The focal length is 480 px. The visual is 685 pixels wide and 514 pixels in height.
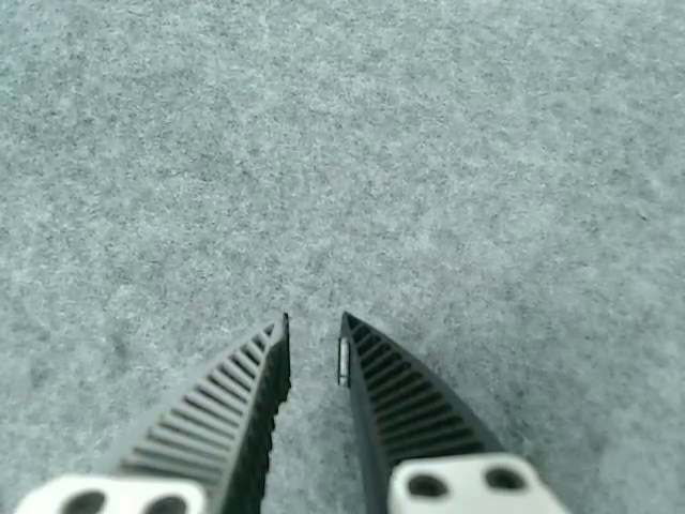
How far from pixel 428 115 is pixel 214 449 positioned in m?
0.174

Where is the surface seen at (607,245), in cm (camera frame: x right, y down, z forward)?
(10.7, -0.5, 19.4)

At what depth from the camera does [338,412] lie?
16.5cm

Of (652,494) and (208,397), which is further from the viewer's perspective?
(652,494)

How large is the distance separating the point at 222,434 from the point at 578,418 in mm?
132

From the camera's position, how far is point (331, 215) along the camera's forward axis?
0.625ft

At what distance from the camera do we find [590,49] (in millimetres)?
237

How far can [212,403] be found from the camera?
9.5 centimetres

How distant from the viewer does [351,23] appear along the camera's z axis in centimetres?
23.0

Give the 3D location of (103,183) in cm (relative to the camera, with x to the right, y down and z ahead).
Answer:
(-9.5, -3.0, 19.6)

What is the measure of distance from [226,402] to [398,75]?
177mm

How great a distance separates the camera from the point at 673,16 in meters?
0.250

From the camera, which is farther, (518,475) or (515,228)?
(515,228)

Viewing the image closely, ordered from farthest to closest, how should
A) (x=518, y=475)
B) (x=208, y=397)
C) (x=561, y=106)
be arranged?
1. (x=561, y=106)
2. (x=208, y=397)
3. (x=518, y=475)

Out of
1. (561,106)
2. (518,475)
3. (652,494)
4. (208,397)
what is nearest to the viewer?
(518,475)

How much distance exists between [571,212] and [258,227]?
0.418ft

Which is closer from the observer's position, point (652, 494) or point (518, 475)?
point (518, 475)

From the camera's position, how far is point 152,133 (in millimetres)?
206

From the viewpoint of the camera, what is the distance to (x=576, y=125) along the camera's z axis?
21.7cm

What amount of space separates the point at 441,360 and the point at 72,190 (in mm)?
158

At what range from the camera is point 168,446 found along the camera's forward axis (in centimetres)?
8.6

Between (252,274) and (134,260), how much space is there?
1.76 inches

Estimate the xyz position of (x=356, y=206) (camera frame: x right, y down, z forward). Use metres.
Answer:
(0.007, -0.021, 0.193)
